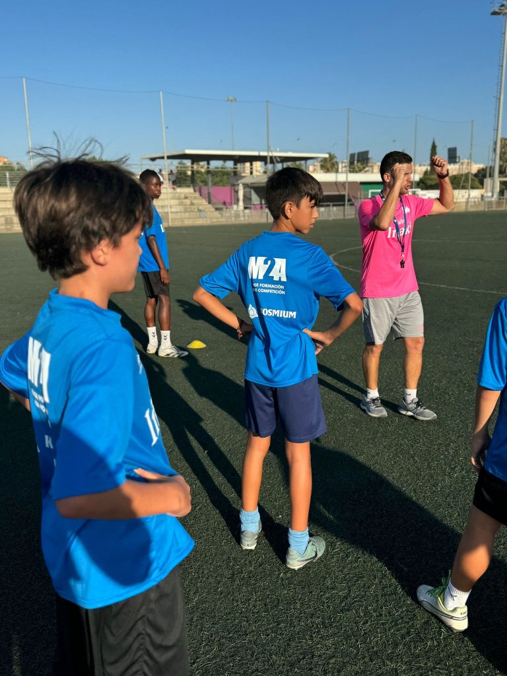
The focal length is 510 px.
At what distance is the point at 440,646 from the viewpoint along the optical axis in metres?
2.17

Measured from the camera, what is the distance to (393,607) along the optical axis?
238 cm

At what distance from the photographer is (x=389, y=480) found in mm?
3436

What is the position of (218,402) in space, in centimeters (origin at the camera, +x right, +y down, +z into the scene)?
(-33, 62, 495)

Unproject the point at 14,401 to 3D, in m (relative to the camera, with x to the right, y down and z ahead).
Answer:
(-2.29, 0.60, 4.91)

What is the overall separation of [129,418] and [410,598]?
1947mm

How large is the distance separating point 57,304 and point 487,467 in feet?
5.28

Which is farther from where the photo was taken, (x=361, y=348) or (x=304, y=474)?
(x=361, y=348)

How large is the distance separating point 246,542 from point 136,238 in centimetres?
204

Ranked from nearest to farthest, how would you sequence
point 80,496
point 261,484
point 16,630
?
point 80,496 → point 16,630 → point 261,484

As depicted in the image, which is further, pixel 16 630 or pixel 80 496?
pixel 16 630

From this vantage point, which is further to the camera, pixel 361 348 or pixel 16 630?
pixel 361 348

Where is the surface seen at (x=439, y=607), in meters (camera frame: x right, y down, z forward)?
(0.82, 1.18, 2.25)

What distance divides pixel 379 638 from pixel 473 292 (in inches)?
332

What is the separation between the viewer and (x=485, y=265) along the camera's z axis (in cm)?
1269

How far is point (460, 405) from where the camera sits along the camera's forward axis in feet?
15.2

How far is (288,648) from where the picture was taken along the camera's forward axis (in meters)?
2.17

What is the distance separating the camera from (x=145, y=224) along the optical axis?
1.33 metres

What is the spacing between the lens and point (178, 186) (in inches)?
1866

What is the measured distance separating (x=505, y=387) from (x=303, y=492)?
1.17 meters

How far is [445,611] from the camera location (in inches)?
87.7

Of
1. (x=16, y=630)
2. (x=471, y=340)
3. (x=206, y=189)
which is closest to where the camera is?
(x=16, y=630)

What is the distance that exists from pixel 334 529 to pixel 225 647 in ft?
3.28
